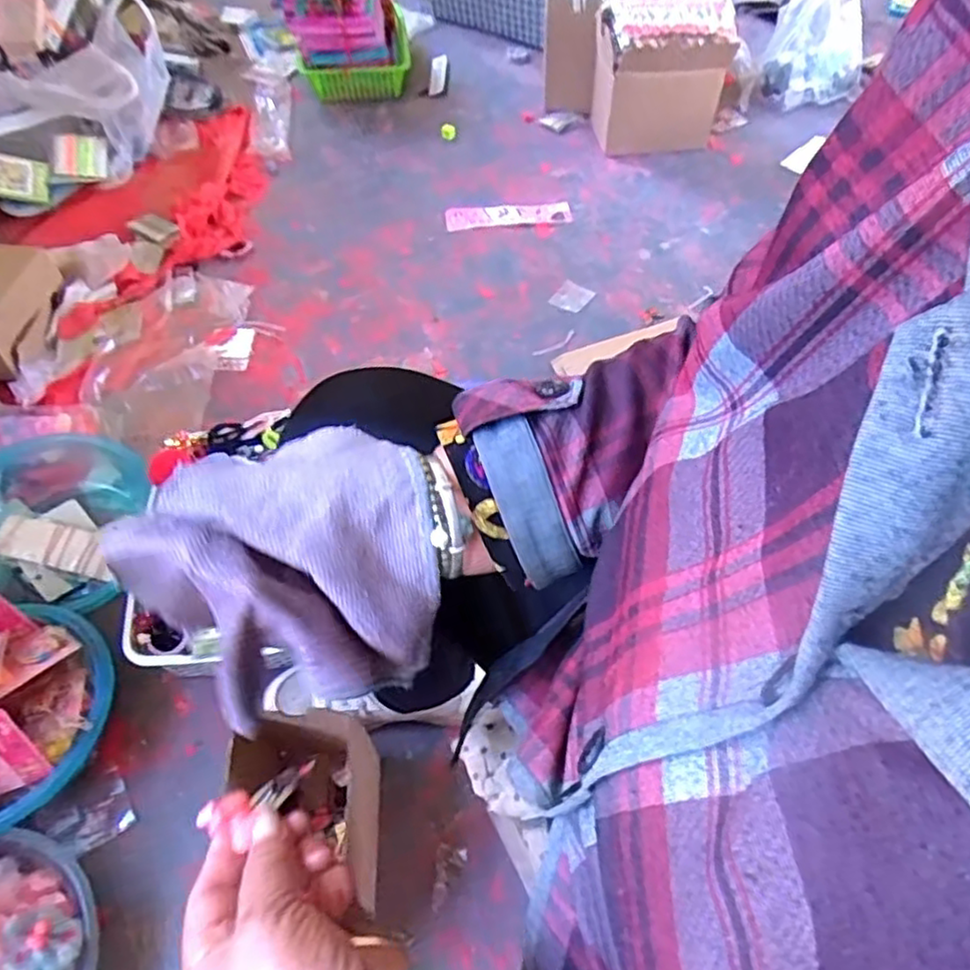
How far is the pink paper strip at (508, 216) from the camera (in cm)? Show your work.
Opposite edges: (445, 220), (571, 211)
True size ~ 23.9 cm
Size in the image = sqrt((571 - 445)**2 + (220 - 211)**2) = 126 px
Focal length ~ 680 px
Depth = focal length * true size / size in the image = 680 * 23.9 / 126 = 129.0 cm
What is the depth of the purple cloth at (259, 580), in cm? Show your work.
Opposite edges: (111, 569), (425, 471)
True size ~ 15.8 cm
Size in the image = sqrt((425 - 111)**2 + (569 - 471)**2) = 329 px
Depth = focal length * true size / size in the image = 680 * 15.8 / 329 = 32.7 cm
